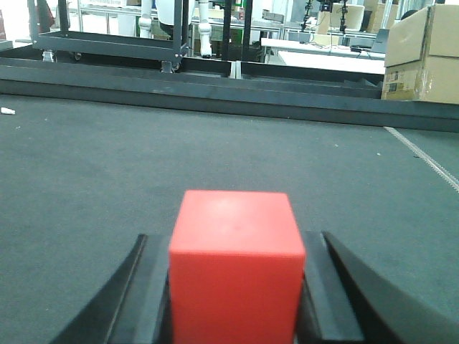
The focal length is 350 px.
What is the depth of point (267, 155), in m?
0.774
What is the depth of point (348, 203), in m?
0.616
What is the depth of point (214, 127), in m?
0.908
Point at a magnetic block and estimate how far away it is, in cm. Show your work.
Location: (238, 254)
Edges: (169, 267), (303, 267)
Span in pixels = 303 - 169 = 134 px
Actual span: about 3.2 cm
Depth = focal length * actual span / span in pixels = 350 * 3.2 / 134 = 8.4 cm
